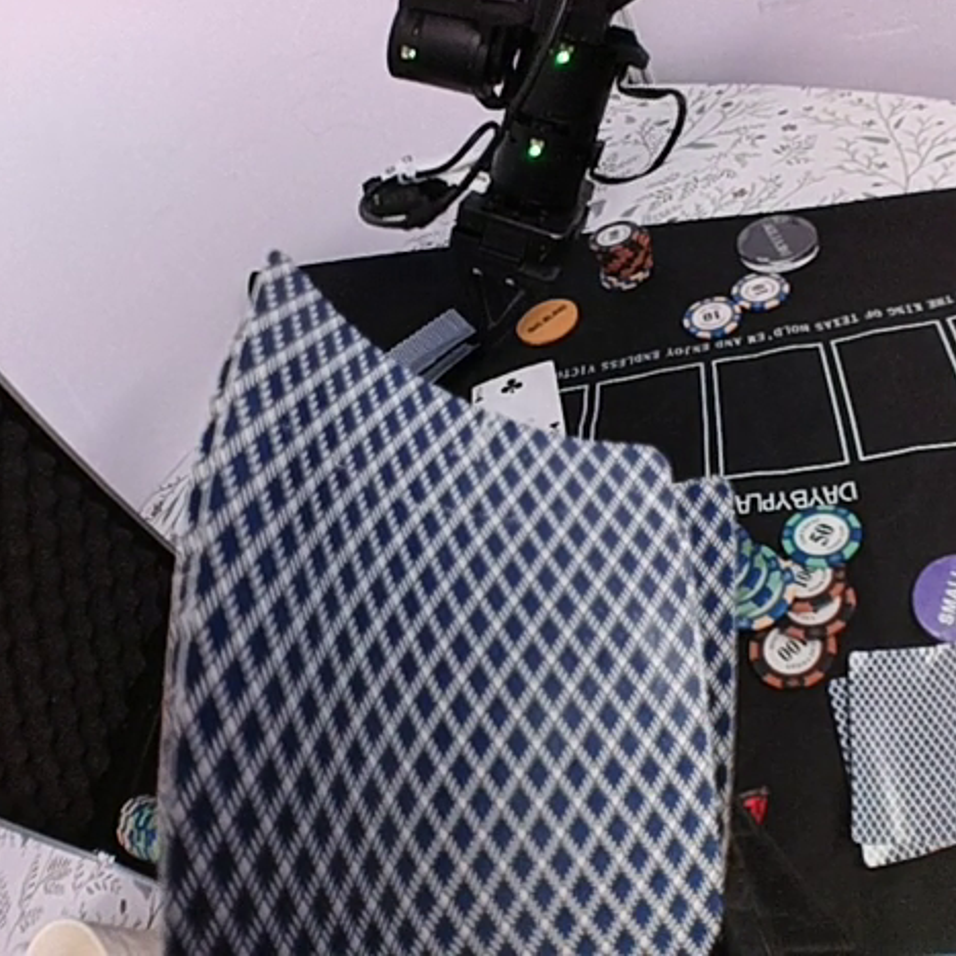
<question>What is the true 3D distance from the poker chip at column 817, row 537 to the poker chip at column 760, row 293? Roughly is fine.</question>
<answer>20 cm</answer>
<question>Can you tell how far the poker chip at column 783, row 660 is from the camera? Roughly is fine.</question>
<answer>29 cm</answer>
